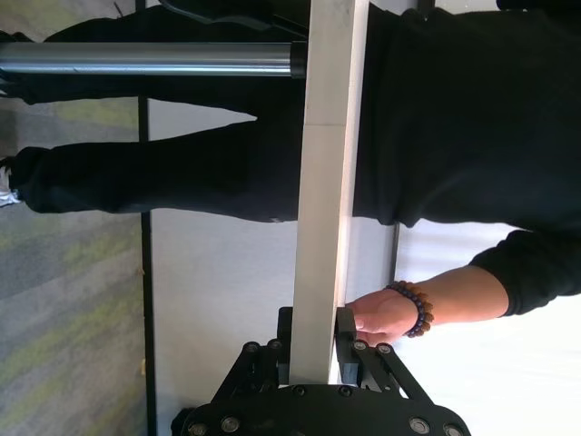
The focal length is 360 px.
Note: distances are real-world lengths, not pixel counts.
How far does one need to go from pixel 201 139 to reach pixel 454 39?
1.469 feet

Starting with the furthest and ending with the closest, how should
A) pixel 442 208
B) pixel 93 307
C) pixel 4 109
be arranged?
pixel 93 307 > pixel 4 109 > pixel 442 208

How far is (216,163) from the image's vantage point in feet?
2.13

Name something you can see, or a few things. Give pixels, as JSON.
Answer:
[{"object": "thin tabletop", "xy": [329, 136]}]

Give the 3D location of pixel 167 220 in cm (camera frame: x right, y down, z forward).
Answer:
(-49.0, 0.1, 142.6)

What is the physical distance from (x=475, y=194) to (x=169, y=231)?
3.865 feet

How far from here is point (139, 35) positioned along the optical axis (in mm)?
618

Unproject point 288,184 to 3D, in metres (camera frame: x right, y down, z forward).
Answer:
(-0.004, -0.061, 0.621)

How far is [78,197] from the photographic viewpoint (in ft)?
2.37

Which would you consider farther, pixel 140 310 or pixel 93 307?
pixel 140 310

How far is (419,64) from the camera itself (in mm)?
505

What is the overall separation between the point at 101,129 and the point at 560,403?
6.031 feet

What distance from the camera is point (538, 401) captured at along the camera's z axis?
126.7 cm

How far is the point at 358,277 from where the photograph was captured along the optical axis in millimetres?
1325

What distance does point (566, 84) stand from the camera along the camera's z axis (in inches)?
18.01

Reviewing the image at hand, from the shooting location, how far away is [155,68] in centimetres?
32.9

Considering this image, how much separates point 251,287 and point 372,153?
0.97 m

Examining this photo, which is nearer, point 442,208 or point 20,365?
point 442,208
